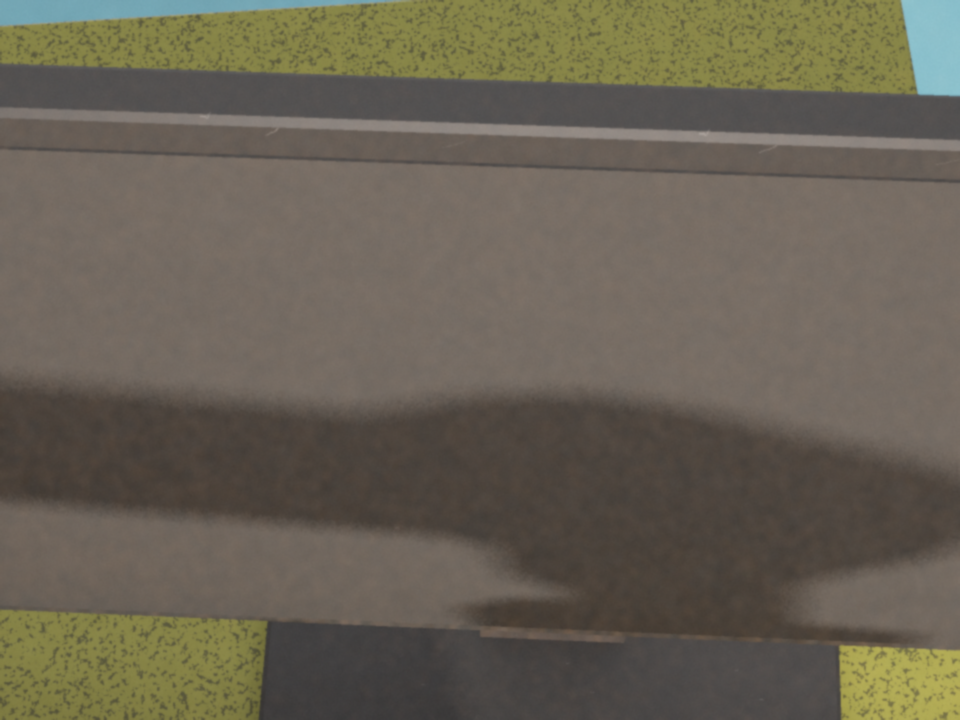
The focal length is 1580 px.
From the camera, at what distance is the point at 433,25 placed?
70.9 cm

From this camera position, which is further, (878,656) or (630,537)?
(878,656)

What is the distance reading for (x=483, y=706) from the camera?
1.959 ft

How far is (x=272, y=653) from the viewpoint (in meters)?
0.605

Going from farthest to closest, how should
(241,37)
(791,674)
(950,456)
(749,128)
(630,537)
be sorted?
(241,37) → (791,674) → (630,537) → (950,456) → (749,128)

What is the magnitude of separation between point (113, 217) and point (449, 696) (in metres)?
0.399

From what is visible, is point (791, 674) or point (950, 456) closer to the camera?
point (950, 456)

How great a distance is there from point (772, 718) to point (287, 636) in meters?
0.187

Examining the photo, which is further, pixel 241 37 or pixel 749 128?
pixel 241 37

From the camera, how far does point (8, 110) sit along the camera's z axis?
20.4cm

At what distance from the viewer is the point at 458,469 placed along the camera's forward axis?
1.146ft

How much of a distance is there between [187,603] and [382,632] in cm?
11.2

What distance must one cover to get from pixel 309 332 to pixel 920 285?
10.2cm

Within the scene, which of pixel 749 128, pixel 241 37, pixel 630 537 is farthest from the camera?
pixel 241 37

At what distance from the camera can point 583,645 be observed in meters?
0.604

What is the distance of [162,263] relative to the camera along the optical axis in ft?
0.808

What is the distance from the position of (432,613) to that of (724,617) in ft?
0.307

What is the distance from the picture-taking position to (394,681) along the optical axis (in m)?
0.601

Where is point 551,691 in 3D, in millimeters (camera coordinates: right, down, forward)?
(27, 126, 599)

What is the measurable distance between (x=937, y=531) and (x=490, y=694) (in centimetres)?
25.6

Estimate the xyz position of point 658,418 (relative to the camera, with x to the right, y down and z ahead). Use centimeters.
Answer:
(3.5, 1.1, 30.9)

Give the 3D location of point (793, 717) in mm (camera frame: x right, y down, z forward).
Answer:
(118, 134, 594)

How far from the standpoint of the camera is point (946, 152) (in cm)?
20.2
